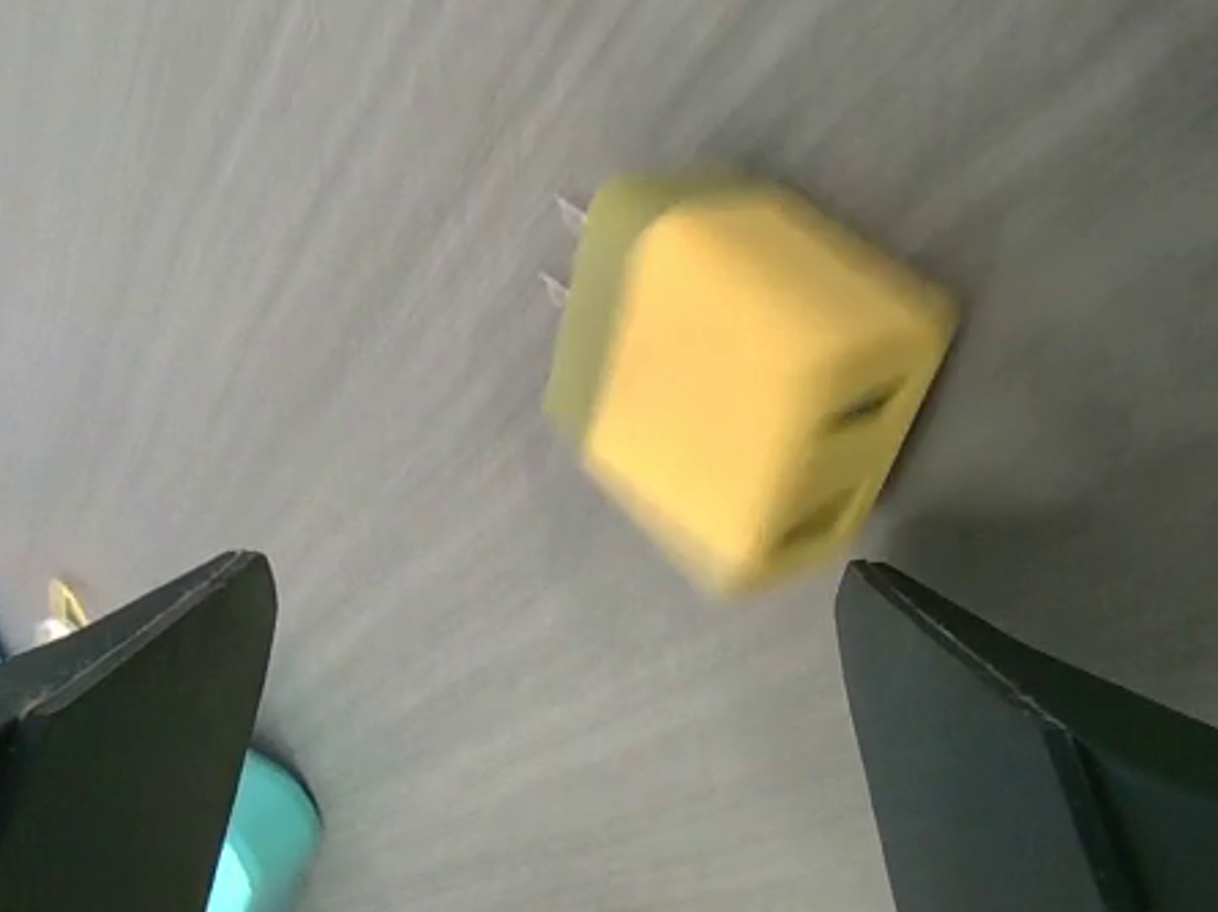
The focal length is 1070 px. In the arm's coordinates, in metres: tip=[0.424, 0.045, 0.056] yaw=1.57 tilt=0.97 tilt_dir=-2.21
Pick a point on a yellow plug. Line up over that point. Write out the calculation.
Yellow plug: at (755, 375)
Where the gripper would land: (728, 515)
Offset right in the image: about 0.026 m
Offset up in the image: about 0.035 m
Image right, in the arm's axes = (cos(yaw), sin(yaw)) = (cos(1.57), sin(1.57)) = (0.001, 1.000)
Image up, in the arm's axes = (-sin(yaw), cos(yaw)) = (-1.000, 0.001)
Move = offset right * image right + offset up * image up = 0.026 * (0.001, 1.000) + 0.035 * (-1.000, 0.001) = (-0.035, 0.026) m
New position = tip + move = (0.424, 0.045) + (-0.035, 0.026) = (0.389, 0.071) m
Distance to move = sqrt((-0.035)^2 + 0.026^2) = 0.044 m
Lined up before moving (within 0.02 m)? 0.044 >= 0.02, so no
